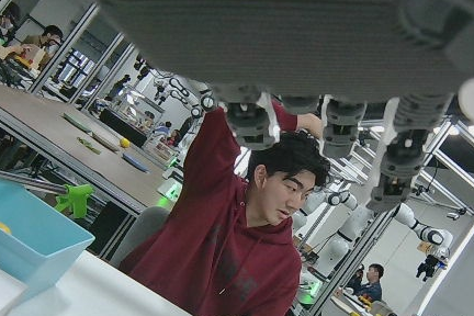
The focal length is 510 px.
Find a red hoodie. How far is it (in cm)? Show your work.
Location: (216, 267)
Edges: (179, 197), (300, 266)
Apparent size = sqrt((300 - 179)^2 + (266 - 197)^2) = 139 px
Physical size: about 39.4 cm
Depth = focal length * physical size / apparent size = 510 * 39.4 / 139 = 144.6 cm
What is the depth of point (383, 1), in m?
0.081
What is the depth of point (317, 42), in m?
0.092
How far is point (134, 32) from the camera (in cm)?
9.4
